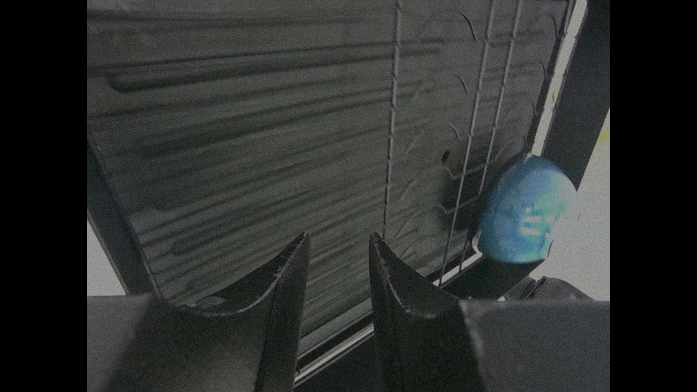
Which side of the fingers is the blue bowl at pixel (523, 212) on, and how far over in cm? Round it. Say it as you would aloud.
right: seventeen centimetres
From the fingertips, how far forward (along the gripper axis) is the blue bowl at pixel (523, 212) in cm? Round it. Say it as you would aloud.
eleven centimetres
